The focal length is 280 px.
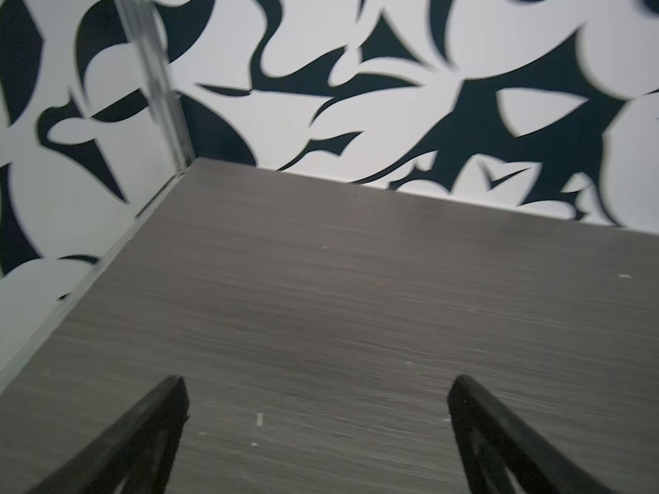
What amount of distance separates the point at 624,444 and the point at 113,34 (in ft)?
2.458

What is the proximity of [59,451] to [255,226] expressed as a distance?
0.964 feet

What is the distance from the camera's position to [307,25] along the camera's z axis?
38.6 cm

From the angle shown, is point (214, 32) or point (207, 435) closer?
point (207, 435)

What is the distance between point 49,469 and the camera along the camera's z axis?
0.221 metres

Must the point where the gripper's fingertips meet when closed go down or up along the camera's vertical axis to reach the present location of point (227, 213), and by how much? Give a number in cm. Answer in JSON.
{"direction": "up", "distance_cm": 9.8}

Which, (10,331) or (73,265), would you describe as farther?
(73,265)

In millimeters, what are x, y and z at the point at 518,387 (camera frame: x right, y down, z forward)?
(198, 137, 307)

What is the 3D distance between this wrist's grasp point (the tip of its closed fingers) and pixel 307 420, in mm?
200

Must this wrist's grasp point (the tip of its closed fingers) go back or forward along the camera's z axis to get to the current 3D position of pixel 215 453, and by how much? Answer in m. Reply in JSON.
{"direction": "forward", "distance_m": 0.145}

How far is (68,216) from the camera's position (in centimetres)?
35.2

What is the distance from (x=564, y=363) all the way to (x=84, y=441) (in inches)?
19.21

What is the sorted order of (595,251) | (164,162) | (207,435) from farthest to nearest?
(164,162), (595,251), (207,435)

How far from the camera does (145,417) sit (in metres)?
0.074

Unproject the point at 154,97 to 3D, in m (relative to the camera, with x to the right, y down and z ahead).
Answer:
(-0.303, -0.243, 0.452)

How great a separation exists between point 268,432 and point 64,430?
0.180 m

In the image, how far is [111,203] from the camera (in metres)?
0.415

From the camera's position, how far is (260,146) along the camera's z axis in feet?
1.711

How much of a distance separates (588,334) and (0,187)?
2.262 ft

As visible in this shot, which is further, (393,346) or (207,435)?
(393,346)

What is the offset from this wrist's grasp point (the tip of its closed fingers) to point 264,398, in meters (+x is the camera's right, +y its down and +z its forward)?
(-0.058, 0.091, 0.176)

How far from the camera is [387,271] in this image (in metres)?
0.390

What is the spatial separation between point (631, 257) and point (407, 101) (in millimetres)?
416

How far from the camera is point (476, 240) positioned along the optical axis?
447 mm

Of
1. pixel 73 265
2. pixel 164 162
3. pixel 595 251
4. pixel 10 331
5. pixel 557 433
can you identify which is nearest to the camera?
pixel 557 433

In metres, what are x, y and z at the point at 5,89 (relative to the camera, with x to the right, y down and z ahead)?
(-0.336, -0.152, 0.262)

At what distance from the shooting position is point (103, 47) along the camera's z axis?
14.04 inches
